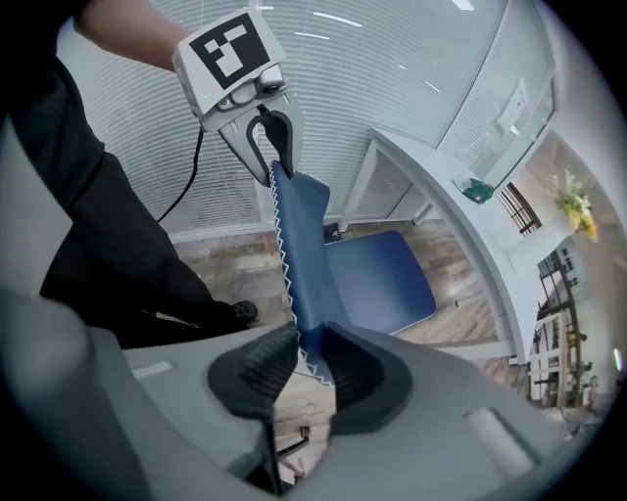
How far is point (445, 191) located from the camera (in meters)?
0.33

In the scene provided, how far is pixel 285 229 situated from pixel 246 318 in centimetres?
77.9

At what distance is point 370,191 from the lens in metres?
0.97

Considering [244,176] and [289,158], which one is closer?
[289,158]

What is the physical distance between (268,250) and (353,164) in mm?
763

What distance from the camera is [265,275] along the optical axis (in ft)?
2.95

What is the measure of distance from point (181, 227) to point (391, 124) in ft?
4.68

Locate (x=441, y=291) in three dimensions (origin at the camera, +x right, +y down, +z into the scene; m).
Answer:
(1.125, 0.370, 1.040)

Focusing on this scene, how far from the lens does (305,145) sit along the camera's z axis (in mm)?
618

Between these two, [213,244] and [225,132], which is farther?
[213,244]

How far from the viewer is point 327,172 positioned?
2.553 feet

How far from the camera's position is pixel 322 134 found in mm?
586

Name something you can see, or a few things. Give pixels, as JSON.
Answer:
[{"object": "backrest", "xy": [305, 246]}]

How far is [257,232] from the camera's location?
3.457 feet

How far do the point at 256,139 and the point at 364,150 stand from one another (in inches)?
21.72

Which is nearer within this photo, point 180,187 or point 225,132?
point 225,132

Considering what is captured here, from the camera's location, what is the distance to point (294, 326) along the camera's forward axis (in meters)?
0.10

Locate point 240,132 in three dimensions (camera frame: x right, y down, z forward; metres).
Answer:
(-0.081, -0.130, 0.130)
